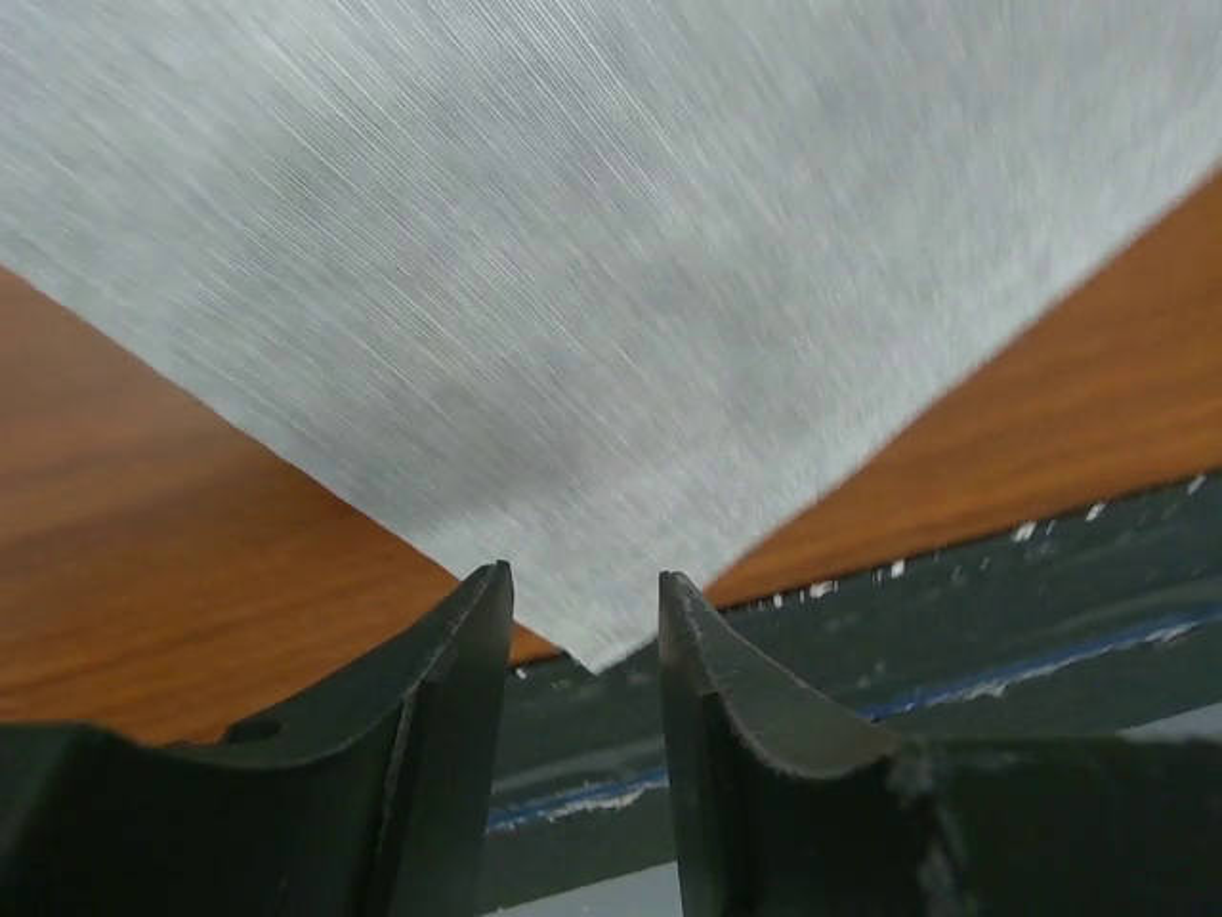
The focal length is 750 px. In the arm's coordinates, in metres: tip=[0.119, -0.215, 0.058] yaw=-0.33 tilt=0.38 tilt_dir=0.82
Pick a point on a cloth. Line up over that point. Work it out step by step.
Cloth: pixel (579, 281)
Spot straight below the gripper: (558, 470)
Error right in the image ~ 0.007 m
Error up in the image ~ 0.049 m
Image right, in the arm's axes = (cos(yaw), sin(yaw)) = (cos(-0.33), sin(-0.33)) = (0.946, -0.324)
Image up, in the arm's axes = (-sin(yaw), cos(yaw)) = (0.324, 0.946)
Move = error right * image right + error up * image up = 0.007 * (0.946, -0.324) + 0.049 * (0.324, 0.946) = (0.022, 0.044) m
Target = tip + move = (0.119, -0.215) + (0.022, 0.044) = (0.141, -0.171) m
Distance to move = sqrt(0.022**2 + 0.044**2) = 0.049 m
Lined up before the move (within 0.02 m)? 0.049 >= 0.02, so no
